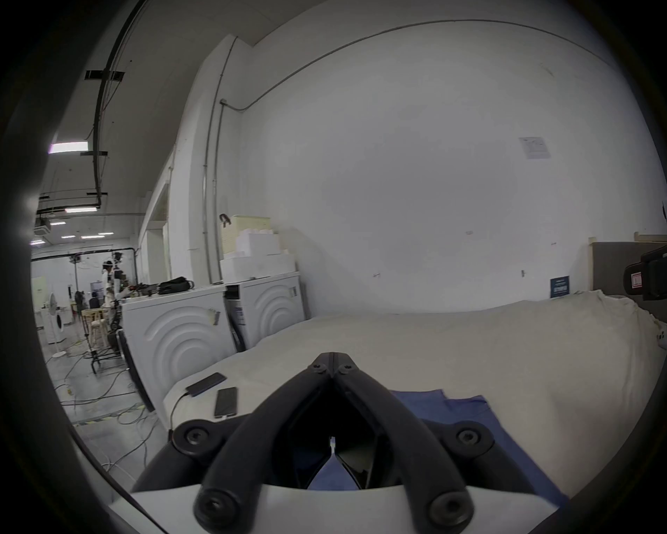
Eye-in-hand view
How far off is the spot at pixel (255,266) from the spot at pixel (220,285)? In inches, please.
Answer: It comes to 11.4 inches.
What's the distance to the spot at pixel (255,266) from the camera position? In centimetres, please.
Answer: Estimated at 122.6 centimetres.
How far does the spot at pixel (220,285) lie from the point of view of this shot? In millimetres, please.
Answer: That's 983 millimetres.
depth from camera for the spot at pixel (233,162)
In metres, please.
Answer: It's 1.979 metres away.
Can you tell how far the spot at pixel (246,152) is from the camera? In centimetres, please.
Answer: About 199.3 centimetres.
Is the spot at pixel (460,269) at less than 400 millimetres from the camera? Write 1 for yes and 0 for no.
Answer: 0
